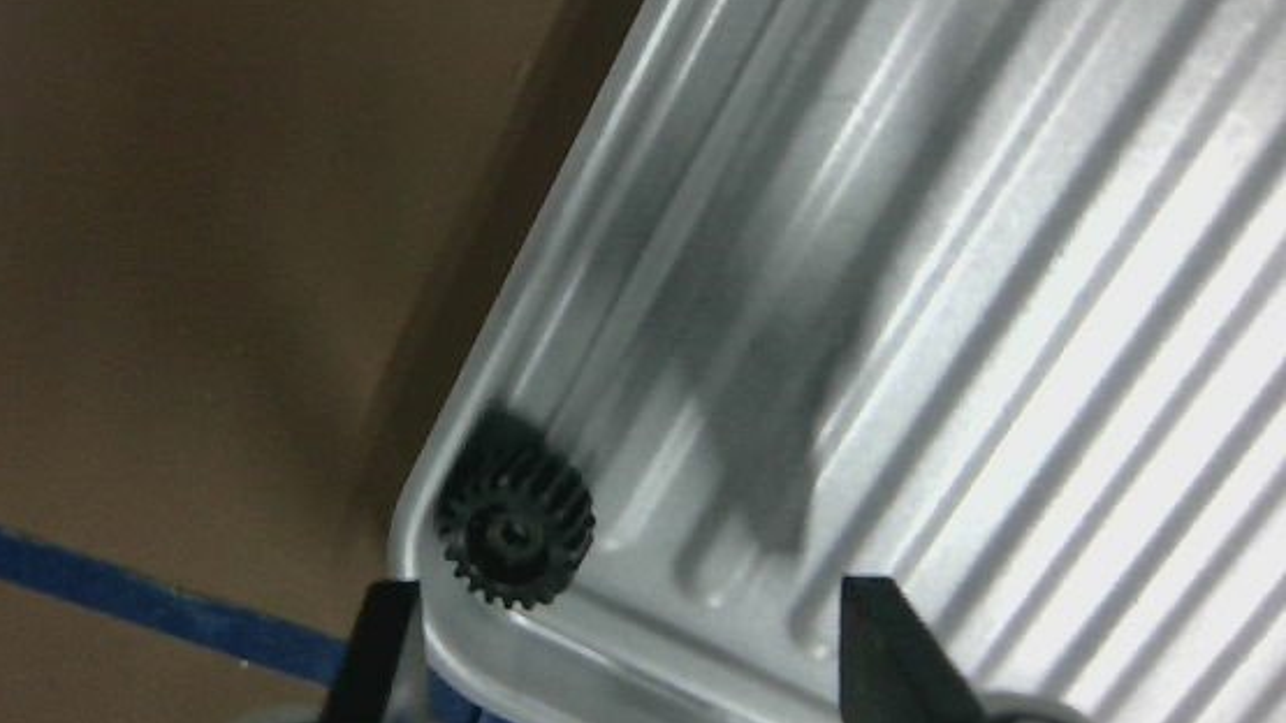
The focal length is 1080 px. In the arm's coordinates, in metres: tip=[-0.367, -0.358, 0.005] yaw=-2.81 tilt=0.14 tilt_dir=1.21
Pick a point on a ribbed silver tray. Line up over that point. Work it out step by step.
Ribbed silver tray: at (965, 223)
Going straight down, the gripper lands at: (629, 589)
Gap right in the picture ≈ 0.047 m
Gap up in the picture ≈ 0.060 m
Picture right, in the arm's axes = (cos(yaw), sin(yaw)) = (cos(-2.81), sin(-2.81)) = (-0.946, -0.326)
Picture up, in the arm's axes = (-sin(yaw), cos(yaw)) = (0.326, -0.946)
Move = gap right × picture right + gap up × picture up = 0.047 × (-0.946, -0.326) + 0.060 × (0.326, -0.946) = (-0.025, -0.072) m
New position = tip + move = (-0.367, -0.358) + (-0.025, -0.072) = (-0.392, -0.430) m
Length of the move = √((-0.025)² + (-0.072)²) = 0.076 m
Lined up before the move (within 0.02 m)? 0.076 ≥ 0.02, so no
